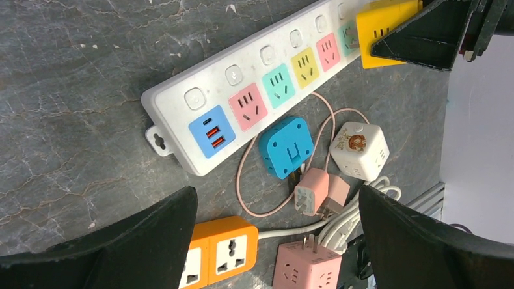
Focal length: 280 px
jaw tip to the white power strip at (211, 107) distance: 11.5 cm
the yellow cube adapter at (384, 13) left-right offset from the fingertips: Right: 10.6 cm
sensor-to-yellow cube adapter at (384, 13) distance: 27.6 cm
